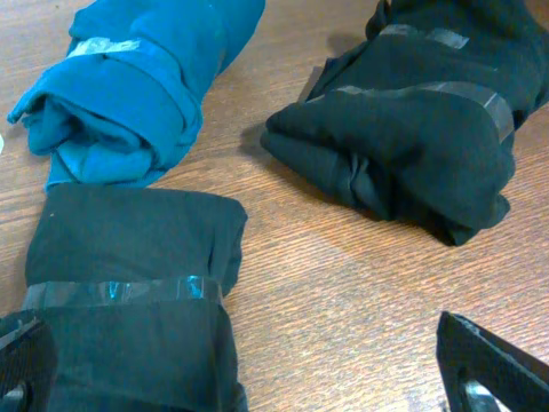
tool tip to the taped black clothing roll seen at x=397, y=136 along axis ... 13.5 cm
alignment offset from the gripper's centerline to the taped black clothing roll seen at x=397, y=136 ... right by 9.4 cm, up by 1.9 cm
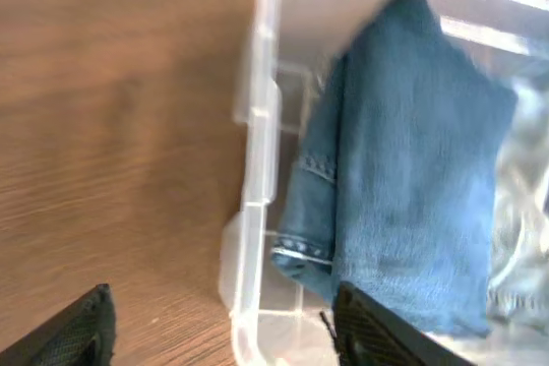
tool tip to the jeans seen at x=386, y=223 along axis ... 10.3 cm
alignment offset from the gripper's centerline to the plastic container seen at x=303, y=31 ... right by 8.0 cm, up by 6.4 cm
